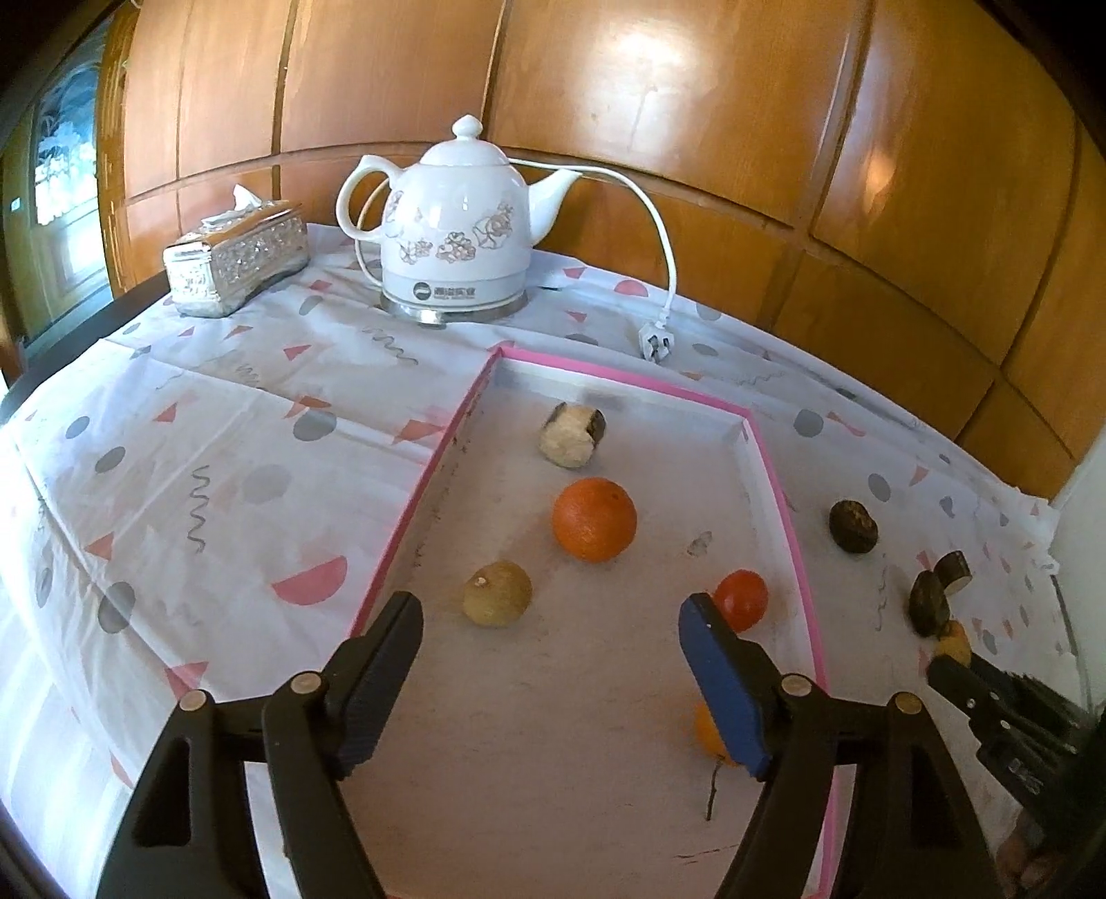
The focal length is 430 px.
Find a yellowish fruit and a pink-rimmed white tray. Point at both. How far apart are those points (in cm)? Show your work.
Yellowish fruit: at (495, 593), depth ≈ 15.7 cm
Pink-rimmed white tray: at (622, 669), depth ≈ 16.4 cm
Offset across the image ≈ 6.2 cm
Depth offset = 16.4 - 15.7 = 0.7 cm
Total distance = √(offset across the image² + depth offset²) = √(6.2² + 0.7²) = 6.2 cm
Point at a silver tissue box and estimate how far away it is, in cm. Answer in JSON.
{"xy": [234, 255], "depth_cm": 31.9}
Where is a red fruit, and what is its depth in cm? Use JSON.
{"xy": [741, 599], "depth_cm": 16.9}
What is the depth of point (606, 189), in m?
0.39
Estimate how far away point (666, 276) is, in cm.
44.4
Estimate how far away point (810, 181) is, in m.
0.31
